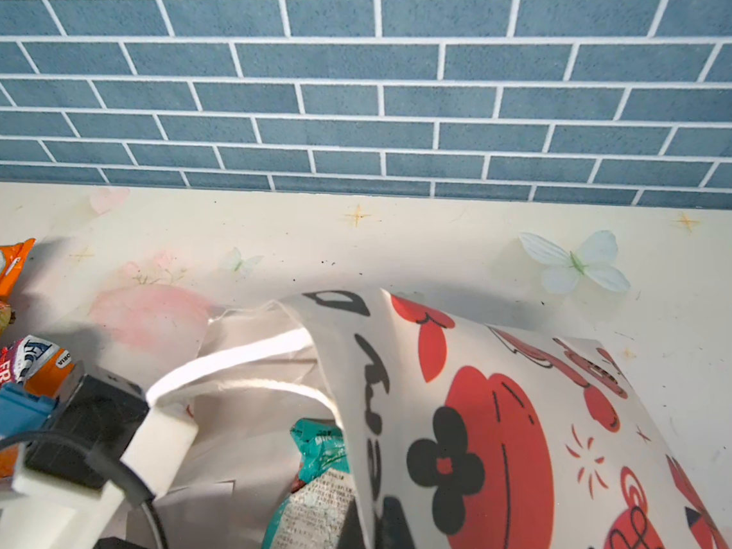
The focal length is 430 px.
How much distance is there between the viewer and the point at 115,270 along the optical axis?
1.656 ft

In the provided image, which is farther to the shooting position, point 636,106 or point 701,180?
point 701,180

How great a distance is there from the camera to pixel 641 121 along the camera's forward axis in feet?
1.500

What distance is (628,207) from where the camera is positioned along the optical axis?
0.512 metres

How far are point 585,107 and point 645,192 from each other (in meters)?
0.147

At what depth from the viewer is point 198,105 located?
51.2 centimetres

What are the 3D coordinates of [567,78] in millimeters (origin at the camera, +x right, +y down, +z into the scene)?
(203, -184, 434)

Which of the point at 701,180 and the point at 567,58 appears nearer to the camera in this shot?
the point at 567,58

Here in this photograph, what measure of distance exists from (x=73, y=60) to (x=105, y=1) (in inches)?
3.63

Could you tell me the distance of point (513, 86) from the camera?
0.446 m

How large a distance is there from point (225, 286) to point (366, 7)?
11.89 inches

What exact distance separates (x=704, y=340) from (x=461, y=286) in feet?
0.754

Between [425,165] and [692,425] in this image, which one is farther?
[425,165]

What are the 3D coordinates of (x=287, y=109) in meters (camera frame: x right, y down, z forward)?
(-0.089, -0.177, 0.499)

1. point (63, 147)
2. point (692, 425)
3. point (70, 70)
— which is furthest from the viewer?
point (63, 147)

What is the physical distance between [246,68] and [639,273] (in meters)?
0.466

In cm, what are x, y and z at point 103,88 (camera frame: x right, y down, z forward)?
(-30.9, -20.4, 51.3)

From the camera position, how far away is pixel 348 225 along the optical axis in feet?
1.728

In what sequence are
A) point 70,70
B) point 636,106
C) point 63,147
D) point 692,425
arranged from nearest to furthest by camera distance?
point 692,425, point 636,106, point 70,70, point 63,147

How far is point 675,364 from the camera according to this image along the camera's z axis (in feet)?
1.301

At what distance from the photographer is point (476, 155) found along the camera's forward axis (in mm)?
512

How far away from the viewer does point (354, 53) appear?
17.33 inches

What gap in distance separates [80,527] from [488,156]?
48.3 centimetres
